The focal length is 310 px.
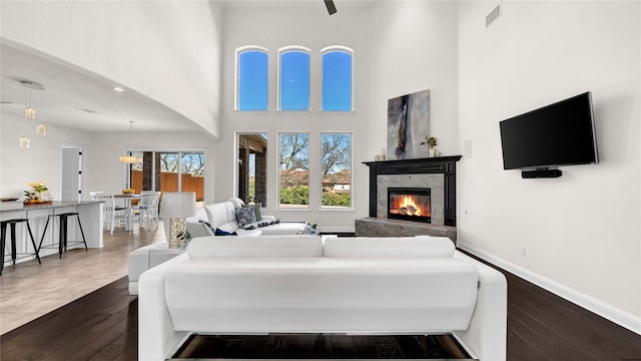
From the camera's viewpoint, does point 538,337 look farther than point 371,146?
No

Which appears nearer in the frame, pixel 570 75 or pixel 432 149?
pixel 570 75

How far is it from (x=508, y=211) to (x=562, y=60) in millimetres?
1967

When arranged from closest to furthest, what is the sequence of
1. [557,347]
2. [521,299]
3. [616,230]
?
[557,347]
[616,230]
[521,299]

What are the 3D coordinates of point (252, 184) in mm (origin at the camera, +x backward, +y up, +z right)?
(-8125, -93, -1787)

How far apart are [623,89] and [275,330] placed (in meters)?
3.51

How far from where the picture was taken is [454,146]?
19.4ft

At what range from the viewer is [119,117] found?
628 centimetres

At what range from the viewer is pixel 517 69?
4.06 meters

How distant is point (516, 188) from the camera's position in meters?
4.11

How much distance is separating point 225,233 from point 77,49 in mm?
2334

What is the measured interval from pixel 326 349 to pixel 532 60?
4.04m

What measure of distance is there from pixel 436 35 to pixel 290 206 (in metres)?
5.05

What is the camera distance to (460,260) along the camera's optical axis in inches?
82.8

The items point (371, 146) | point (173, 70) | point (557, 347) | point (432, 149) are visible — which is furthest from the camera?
point (371, 146)

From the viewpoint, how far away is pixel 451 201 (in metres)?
5.93

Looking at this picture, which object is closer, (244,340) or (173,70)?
(244,340)

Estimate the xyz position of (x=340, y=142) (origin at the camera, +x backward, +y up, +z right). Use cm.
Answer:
(-791, 97, 50)

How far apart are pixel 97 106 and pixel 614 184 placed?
7.12 meters

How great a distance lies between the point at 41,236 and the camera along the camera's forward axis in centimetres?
486

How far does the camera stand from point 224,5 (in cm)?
764

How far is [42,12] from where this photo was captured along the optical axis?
264cm

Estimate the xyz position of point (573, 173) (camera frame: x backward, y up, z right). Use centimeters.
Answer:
(-323, 7, 266)
